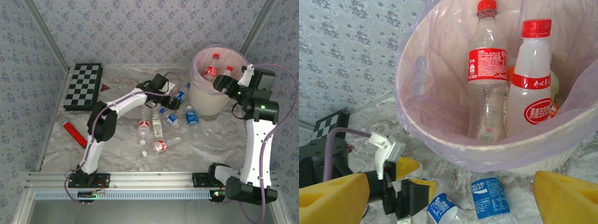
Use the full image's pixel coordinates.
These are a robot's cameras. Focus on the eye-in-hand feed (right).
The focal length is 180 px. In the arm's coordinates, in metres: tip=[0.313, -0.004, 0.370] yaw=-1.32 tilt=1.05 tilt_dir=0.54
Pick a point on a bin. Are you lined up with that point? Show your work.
Bin: pixel (453, 149)
Going straight down, the gripper lands at: (531, 209)
Error right in the picture ≈ -0.029 m
Error up in the picture ≈ 0.041 m
Picture right, in the arm's axes = (cos(yaw), sin(yaw)) = (cos(-1.32), sin(-1.32)) = (0.248, -0.969)
Picture up, in the arm's axes = (-sin(yaw), cos(yaw)) = (0.969, 0.248)
Move = error right × picture right + error up × picture up = -0.029 × (0.248, -0.969) + 0.041 × (0.969, 0.248) = (0.033, 0.038) m
Target = tip + move = (0.313, -0.004) + (0.033, 0.038) = (0.346, 0.034) m
Distance to move = √(0.033² + 0.038²) = 0.050 m
Lined up (within 0.02 m)? 0.050 ≥ 0.02, so no
